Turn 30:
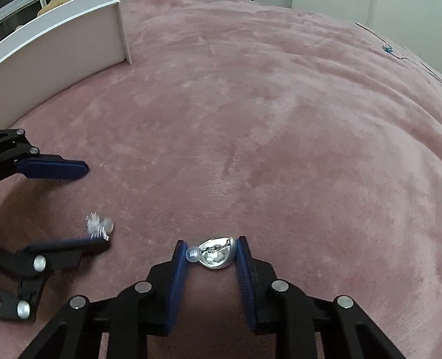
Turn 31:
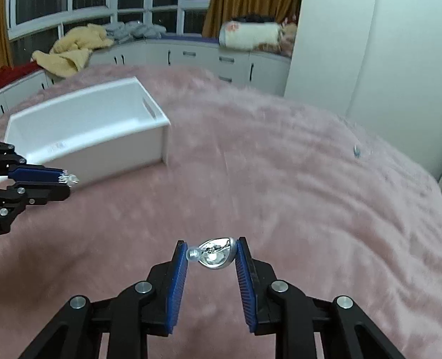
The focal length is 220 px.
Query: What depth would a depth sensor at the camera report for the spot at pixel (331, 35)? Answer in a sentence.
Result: The depth of the spot at pixel (331, 35) is 33.3in.
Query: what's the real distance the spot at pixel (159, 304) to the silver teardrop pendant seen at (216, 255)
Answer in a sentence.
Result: The direct distance between the spot at pixel (159, 304) and the silver teardrop pendant seen at (216, 255) works out to 1.8in.
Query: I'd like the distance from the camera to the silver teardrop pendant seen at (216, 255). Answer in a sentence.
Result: Measured from the camera, the silver teardrop pendant seen at (216, 255) is 4.3in away.
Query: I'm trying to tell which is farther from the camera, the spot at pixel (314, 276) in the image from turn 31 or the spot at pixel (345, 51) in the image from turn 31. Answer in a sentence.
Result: For the spot at pixel (314, 276) in the image from turn 31 versus the spot at pixel (345, 51) in the image from turn 31, the deeper object is the spot at pixel (345, 51) in the image from turn 31.
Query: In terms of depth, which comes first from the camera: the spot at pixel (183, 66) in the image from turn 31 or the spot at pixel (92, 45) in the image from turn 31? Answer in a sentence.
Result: Of the spot at pixel (183, 66) in the image from turn 31 and the spot at pixel (92, 45) in the image from turn 31, the shallower in depth is the spot at pixel (183, 66) in the image from turn 31.
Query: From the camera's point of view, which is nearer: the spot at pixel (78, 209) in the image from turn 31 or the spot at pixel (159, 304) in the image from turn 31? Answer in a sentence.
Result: Of the spot at pixel (78, 209) in the image from turn 31 and the spot at pixel (159, 304) in the image from turn 31, the camera is closer to the spot at pixel (159, 304) in the image from turn 31.
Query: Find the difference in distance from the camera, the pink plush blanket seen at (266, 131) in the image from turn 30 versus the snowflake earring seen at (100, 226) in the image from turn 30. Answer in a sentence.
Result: The range offset of the pink plush blanket seen at (266, 131) in the image from turn 30 beyond the snowflake earring seen at (100, 226) in the image from turn 30 is 1.6in.
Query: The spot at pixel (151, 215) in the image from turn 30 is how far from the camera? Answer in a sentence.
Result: The camera's distance to the spot at pixel (151, 215) in the image from turn 30 comes out to 5.1in.
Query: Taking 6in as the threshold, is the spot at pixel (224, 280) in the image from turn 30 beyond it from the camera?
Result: Nope
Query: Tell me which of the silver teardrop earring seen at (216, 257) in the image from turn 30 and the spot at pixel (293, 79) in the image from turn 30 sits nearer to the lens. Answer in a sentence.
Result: Of the silver teardrop earring seen at (216, 257) in the image from turn 30 and the spot at pixel (293, 79) in the image from turn 30, the lower depth value goes to the silver teardrop earring seen at (216, 257) in the image from turn 30.
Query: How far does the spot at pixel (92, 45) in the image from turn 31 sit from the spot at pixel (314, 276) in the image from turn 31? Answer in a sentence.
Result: The distance of the spot at pixel (314, 276) in the image from turn 31 from the spot at pixel (92, 45) in the image from turn 31 is about 76.0in.
